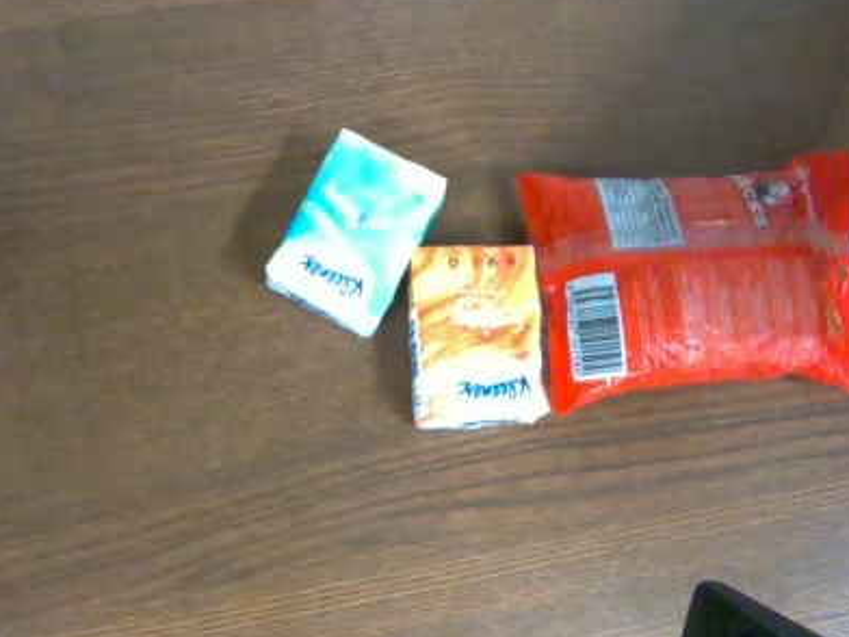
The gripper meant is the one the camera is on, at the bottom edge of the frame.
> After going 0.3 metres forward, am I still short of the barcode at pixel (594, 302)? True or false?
false
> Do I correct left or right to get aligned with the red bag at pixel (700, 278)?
right
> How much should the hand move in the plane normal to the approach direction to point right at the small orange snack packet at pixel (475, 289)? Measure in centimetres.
right: 5.5 centimetres, down: 2.4 centimetres
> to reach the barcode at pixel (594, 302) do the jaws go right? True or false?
true
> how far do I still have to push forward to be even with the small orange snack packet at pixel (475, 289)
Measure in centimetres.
about 21.0 centimetres
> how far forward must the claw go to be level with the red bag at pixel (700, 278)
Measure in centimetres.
about 21.4 centimetres
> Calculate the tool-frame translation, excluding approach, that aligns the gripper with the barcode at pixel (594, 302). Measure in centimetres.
right: 10.5 centimetres, down: 2.8 centimetres
